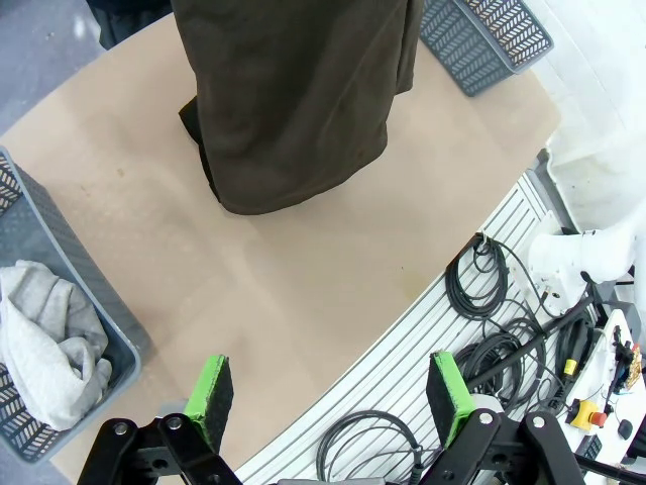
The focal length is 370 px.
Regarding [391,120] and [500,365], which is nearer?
[391,120]

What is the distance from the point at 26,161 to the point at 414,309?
71.6 cm

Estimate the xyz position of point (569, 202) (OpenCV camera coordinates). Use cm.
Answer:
(142.5, -23.2, 174.4)

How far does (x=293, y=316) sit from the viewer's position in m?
0.48

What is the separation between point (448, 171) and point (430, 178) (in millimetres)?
41

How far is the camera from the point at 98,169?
42.1 centimetres

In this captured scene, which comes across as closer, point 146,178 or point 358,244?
point 146,178

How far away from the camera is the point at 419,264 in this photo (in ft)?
1.77

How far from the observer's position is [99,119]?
0.42m

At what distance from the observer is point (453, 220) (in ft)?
1.86

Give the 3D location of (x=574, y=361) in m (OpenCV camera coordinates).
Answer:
(0.675, 0.314, 0.768)

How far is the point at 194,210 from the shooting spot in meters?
0.45

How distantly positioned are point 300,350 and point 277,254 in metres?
0.13

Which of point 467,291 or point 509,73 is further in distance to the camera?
point 467,291

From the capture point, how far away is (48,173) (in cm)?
39.8

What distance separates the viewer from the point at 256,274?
0.47 meters

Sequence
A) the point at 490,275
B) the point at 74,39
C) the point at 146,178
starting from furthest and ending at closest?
the point at 74,39 → the point at 490,275 → the point at 146,178

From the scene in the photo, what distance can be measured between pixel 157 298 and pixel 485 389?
0.67 meters

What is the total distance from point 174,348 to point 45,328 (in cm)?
17.4

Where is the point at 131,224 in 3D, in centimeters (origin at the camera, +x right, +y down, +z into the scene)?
(-24.6, -2.4, 42.9)

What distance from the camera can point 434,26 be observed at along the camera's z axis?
0.54 m

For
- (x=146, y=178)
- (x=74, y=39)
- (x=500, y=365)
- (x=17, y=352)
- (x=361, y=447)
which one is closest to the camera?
(x=17, y=352)

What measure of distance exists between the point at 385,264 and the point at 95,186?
1.381ft
